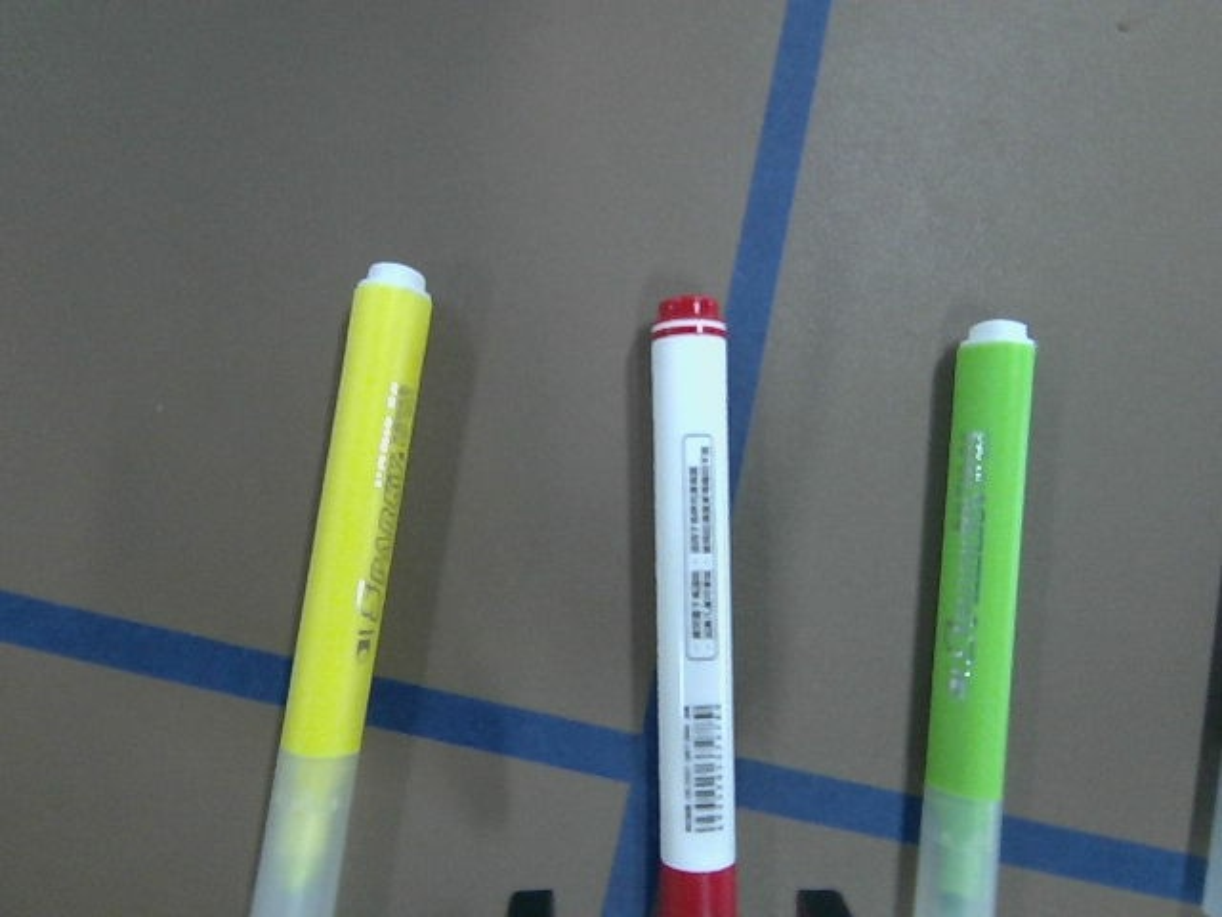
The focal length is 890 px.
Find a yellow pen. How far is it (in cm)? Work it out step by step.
Position in the image: (392, 306)
Opposite edges: (307, 586), (382, 599)
Apparent size = √((382 − 307)² + (599 − 586)²) = 76 px
Physical size ≈ 1.5 cm
Depth = focal length × physical size / apparent size = 890 × 1.5 / 76 = 17.6 cm
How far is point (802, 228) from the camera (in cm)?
19.6
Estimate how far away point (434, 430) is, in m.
0.19
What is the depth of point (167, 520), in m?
0.18
